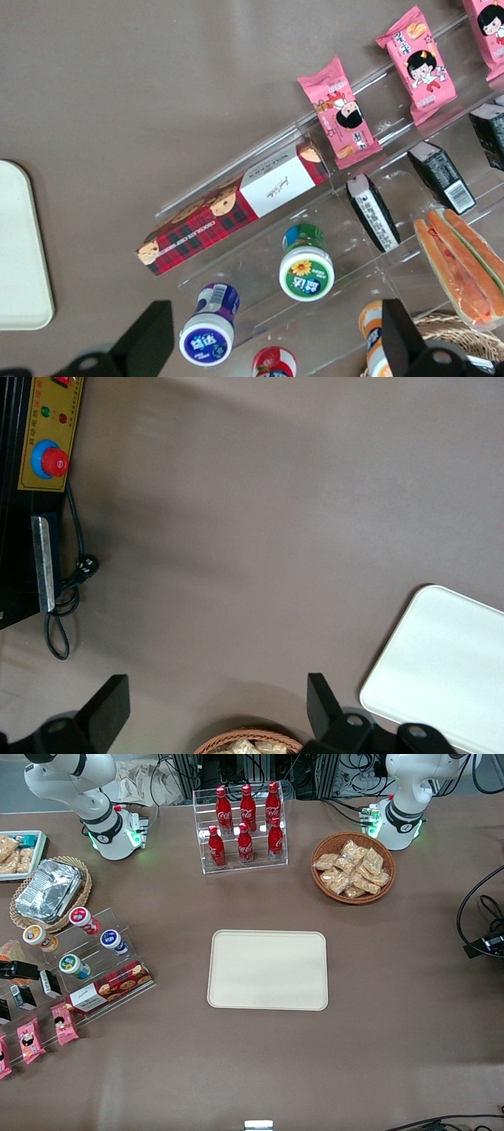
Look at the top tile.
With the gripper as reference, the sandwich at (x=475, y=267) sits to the right.
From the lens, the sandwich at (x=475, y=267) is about 12 inches away.
